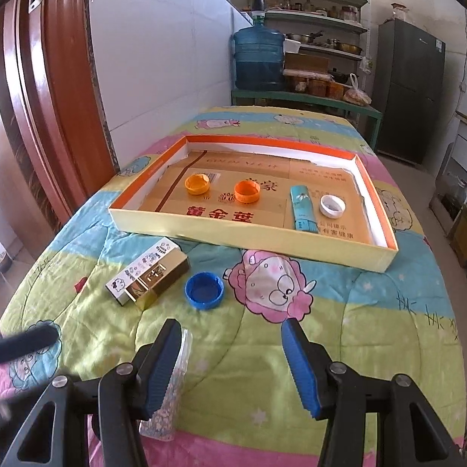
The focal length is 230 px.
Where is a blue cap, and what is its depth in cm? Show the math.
Location: (204, 290)
Endpoints: (204, 271), (204, 310)
Apparent size = 310 − 271 = 39 px
Real size ≈ 3.2 cm
Depth = focal length × real size ÷ apparent size = 230 × 3.2 ÷ 39 = 18.9 cm
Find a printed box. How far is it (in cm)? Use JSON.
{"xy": [140, 269], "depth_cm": 19.8}
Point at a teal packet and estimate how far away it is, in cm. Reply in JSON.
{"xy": [302, 209], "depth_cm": 23.8}
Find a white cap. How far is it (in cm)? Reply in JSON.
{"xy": [333, 205], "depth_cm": 25.7}
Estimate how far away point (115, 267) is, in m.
0.212
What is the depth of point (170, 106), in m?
0.477
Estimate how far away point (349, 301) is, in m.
0.181
